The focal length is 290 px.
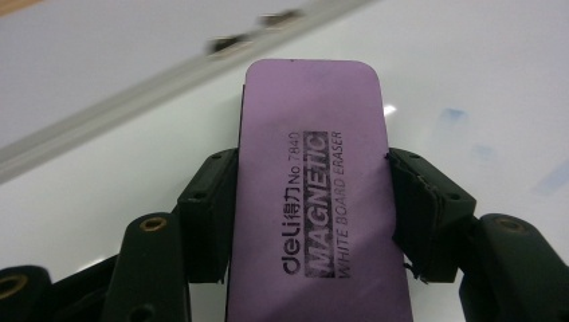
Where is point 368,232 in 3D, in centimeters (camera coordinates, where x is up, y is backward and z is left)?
(-2.0, -8.0, -2.3)

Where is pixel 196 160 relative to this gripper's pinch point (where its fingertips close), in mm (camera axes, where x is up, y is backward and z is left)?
(8, -15, 48)

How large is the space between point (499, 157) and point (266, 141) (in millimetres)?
104

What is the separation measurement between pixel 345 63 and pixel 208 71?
0.08m

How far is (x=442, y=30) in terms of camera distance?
0.15 meters

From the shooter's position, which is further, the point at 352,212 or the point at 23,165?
the point at 23,165

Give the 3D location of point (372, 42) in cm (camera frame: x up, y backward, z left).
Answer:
(6.2, -15.1, -4.6)

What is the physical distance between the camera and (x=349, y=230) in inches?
3.14

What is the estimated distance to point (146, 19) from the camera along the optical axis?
17.8cm

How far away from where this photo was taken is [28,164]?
131 mm

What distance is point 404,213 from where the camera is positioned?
0.257ft

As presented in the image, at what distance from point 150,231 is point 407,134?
11.1cm

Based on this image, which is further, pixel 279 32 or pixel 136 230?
pixel 279 32

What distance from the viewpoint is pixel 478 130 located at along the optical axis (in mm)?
129

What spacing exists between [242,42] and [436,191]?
0.403 feet

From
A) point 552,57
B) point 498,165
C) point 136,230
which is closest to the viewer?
point 136,230

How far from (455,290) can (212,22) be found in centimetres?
18.1

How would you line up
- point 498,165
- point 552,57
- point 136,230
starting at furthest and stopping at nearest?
point 552,57 > point 498,165 > point 136,230

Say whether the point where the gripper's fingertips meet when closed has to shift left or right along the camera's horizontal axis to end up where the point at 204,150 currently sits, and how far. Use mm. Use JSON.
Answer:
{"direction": "left", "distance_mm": 45}

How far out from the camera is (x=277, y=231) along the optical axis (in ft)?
0.26

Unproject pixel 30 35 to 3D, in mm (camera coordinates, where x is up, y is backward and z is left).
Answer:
(77, -178, 156)

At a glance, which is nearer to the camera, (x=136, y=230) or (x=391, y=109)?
(x=136, y=230)

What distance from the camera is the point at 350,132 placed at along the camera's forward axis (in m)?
0.09

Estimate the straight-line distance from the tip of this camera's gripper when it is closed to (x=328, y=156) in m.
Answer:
0.03

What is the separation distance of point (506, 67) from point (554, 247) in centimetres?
8.5

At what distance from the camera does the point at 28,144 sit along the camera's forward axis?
0.13 meters

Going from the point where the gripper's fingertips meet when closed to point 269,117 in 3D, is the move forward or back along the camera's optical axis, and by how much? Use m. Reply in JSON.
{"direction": "back", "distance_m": 0.021}
